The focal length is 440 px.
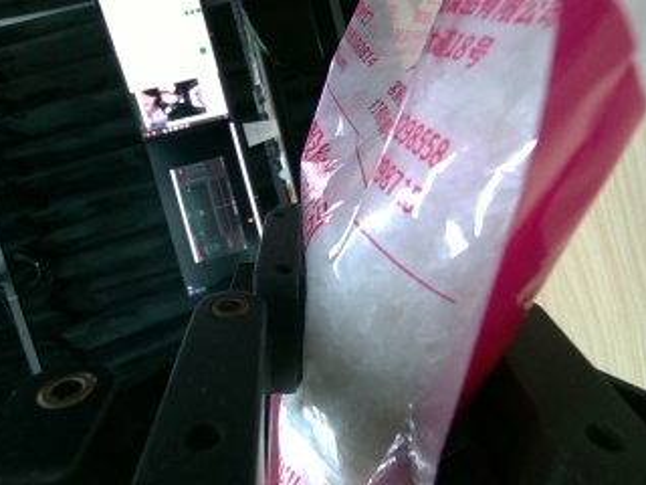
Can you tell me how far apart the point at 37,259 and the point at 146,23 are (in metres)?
1.305

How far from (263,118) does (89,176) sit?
42.21 inches

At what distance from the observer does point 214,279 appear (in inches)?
70.88

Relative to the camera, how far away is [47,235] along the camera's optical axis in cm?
214.0

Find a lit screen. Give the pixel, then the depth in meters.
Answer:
(166, 65), 1.628 meters

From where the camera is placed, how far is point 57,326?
2202 millimetres

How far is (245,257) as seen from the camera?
1.782 metres

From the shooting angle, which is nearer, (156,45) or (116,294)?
(156,45)

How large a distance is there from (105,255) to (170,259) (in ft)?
1.054

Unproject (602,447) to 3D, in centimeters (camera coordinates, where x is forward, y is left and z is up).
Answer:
(5.3, -3.4, -2.5)

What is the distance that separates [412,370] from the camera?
0.210 ft

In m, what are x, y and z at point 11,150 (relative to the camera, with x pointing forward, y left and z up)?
(2.081, 1.508, 0.444)

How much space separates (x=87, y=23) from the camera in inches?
79.72

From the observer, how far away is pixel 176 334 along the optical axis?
7.360 ft

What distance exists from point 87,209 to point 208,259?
808 millimetres

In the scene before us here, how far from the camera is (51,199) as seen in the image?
6.955ft

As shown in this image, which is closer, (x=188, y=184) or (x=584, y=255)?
(x=584, y=255)

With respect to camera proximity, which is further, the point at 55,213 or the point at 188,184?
the point at 55,213

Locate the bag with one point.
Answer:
[414,233]
